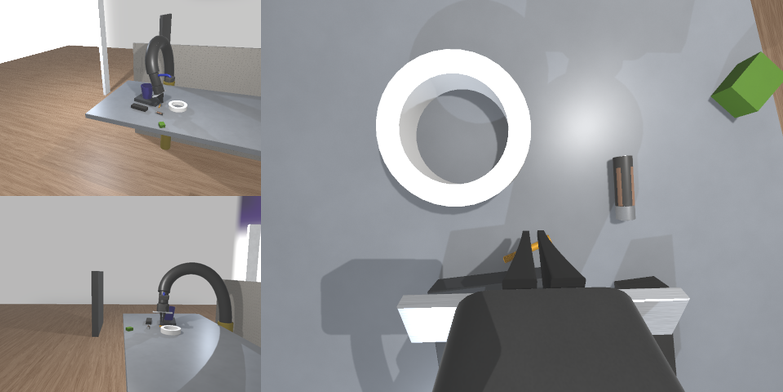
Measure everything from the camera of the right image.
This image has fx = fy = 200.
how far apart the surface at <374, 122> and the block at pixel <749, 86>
288 mm
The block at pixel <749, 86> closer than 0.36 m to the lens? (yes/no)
Yes
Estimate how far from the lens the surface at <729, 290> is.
178 mm
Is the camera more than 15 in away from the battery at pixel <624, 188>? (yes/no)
No
